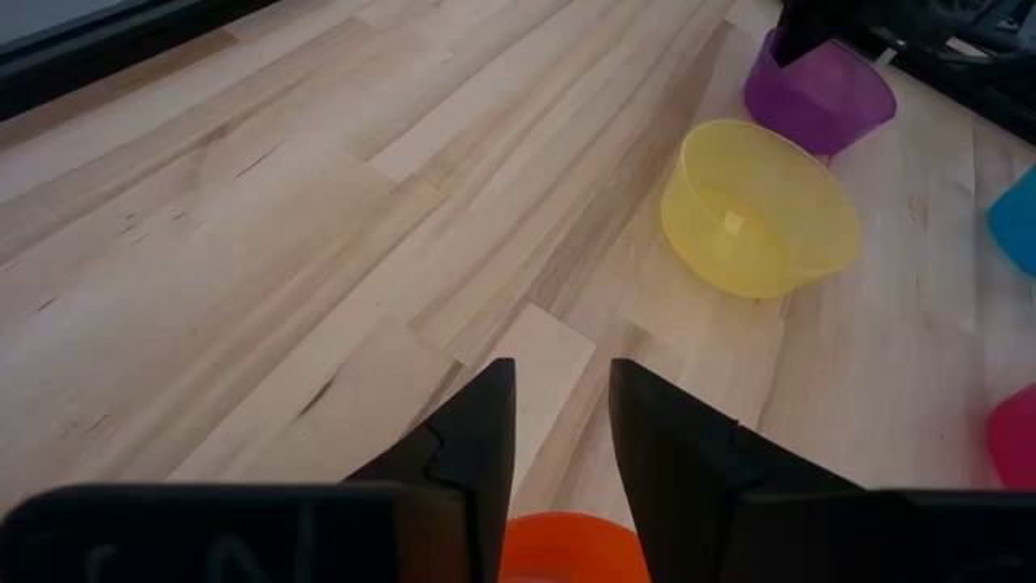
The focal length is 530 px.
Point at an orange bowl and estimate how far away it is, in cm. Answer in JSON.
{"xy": [567, 548], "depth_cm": 21.0}
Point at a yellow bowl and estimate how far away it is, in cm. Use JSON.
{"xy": [761, 225], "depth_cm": 35.5}
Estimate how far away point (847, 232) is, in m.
0.32
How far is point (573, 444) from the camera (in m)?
0.24
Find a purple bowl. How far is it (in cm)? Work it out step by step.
Pixel: (821, 99)
Edges: (757, 61), (876, 126)
Size in the image = √((876 - 757)² + (126 - 61)²) = 136 px
Physical size ≈ 10.6 cm
Distance = focal length · physical size / size in the image = 530 · 10.6 / 136 = 41.3 cm
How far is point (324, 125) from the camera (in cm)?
29.9
